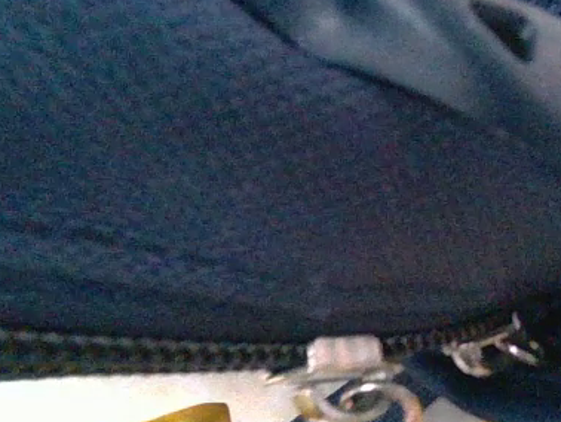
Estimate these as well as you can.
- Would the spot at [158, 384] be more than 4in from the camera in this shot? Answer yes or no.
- yes
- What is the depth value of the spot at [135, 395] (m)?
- The spot at [135, 395] has a depth from the camera of 0.220m.
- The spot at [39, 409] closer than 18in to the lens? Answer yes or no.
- yes
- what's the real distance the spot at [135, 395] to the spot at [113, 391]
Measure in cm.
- The straight-line distance between the spot at [135, 395] and the spot at [113, 391] is 1.0cm.
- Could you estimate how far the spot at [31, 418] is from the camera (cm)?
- The distance from the camera to the spot at [31, 418] is 22.5cm.
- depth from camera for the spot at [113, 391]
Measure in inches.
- The spot at [113, 391] appears at a camera distance of 8.8in.
